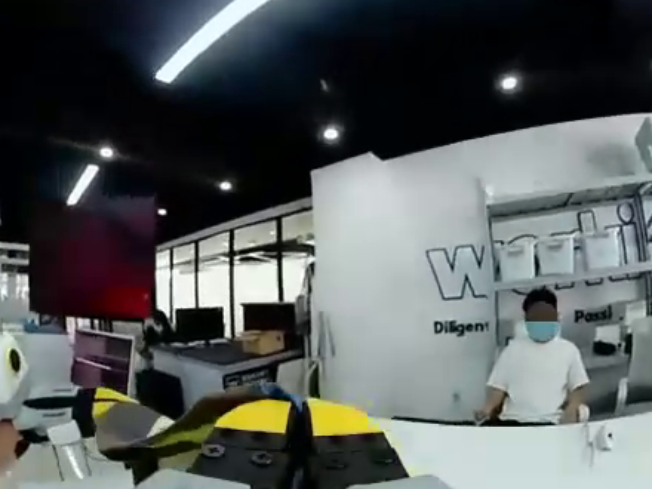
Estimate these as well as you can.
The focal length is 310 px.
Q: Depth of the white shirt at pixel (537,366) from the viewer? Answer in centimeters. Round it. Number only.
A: 128
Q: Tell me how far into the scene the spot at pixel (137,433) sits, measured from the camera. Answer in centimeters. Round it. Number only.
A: 20
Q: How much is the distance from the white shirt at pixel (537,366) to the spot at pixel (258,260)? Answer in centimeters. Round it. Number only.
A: 389
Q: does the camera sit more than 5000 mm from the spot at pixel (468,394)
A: No
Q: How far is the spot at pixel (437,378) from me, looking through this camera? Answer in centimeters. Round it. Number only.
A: 250
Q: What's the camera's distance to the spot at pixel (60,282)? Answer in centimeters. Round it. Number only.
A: 72
